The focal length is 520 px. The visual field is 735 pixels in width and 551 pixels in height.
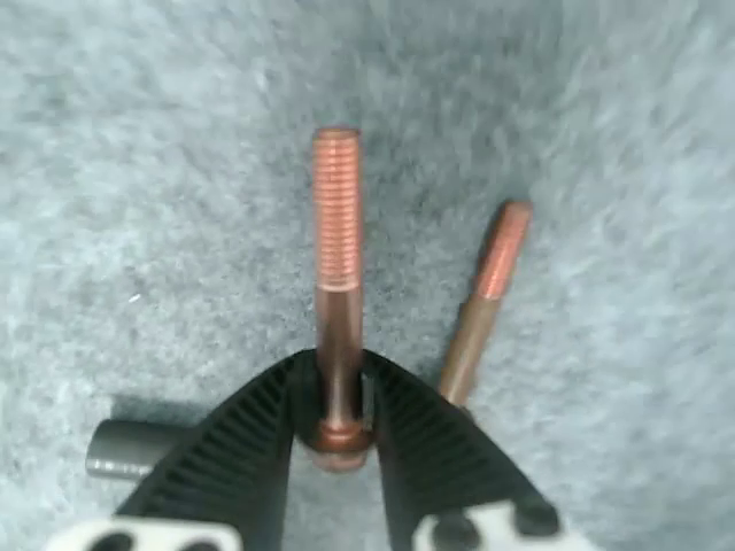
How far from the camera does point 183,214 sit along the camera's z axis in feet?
0.48

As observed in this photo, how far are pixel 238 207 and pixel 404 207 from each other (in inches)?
1.87

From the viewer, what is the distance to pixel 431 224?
152mm

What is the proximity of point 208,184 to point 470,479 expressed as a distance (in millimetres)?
103

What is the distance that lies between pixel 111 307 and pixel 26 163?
0.148 ft

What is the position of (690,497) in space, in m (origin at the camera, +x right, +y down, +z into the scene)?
(0.119, 0.082, 0.190)

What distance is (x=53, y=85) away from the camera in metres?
0.13

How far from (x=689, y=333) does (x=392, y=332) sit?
0.10 m

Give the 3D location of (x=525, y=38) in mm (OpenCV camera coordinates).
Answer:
(42, -62, 136)

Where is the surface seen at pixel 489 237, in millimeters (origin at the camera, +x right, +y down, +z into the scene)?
(37, -12, 154)

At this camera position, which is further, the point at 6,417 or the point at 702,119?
the point at 6,417

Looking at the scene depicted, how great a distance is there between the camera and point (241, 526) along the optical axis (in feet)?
0.26

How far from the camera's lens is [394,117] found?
141 millimetres

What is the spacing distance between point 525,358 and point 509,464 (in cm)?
8.4

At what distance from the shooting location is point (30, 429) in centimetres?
16.7

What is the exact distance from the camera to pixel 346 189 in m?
0.10

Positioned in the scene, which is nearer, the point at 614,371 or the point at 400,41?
the point at 400,41

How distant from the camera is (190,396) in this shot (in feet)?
0.55

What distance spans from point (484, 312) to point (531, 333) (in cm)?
2.3

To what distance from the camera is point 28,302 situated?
0.503 ft

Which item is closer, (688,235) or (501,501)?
(501,501)

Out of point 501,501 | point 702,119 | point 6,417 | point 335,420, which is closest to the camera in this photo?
point 501,501

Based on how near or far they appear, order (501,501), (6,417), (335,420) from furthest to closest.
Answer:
(6,417) → (335,420) → (501,501)
